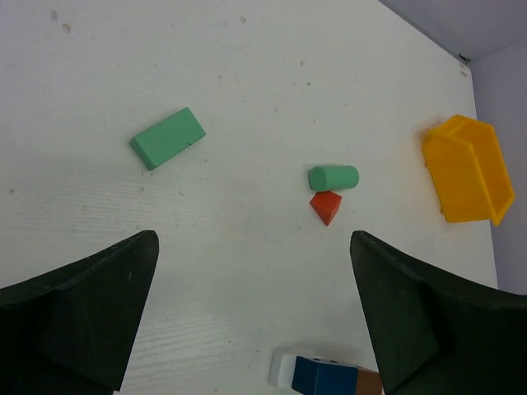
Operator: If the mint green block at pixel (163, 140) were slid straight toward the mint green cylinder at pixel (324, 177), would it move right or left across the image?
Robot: right
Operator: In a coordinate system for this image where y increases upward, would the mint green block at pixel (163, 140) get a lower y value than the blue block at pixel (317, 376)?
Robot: no
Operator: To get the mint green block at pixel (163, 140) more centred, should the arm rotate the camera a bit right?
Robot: no
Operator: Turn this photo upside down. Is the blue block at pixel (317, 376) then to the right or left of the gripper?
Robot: left
